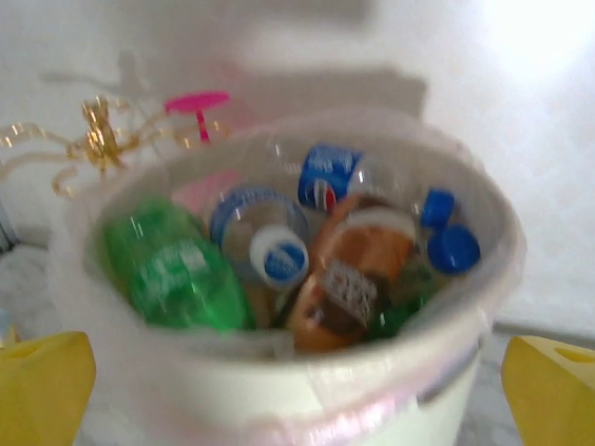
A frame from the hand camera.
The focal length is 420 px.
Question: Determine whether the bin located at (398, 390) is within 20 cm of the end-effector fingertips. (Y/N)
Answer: Y

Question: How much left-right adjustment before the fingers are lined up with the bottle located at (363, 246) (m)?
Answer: right: 0.038 m

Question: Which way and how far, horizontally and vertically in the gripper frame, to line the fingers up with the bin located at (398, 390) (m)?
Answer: right: 0.038 m and down: 0.063 m

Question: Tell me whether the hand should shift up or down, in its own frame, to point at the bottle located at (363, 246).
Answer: down

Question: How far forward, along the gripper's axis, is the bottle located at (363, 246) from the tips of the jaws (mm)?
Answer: roughly 146 mm

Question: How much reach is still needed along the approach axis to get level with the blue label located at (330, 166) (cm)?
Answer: roughly 22.8 cm

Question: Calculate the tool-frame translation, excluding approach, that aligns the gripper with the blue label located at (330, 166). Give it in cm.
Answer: right: 2.3 cm and down: 3.9 cm

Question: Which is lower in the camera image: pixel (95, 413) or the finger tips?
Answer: pixel (95, 413)

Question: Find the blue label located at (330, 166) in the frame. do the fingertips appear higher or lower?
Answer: lower

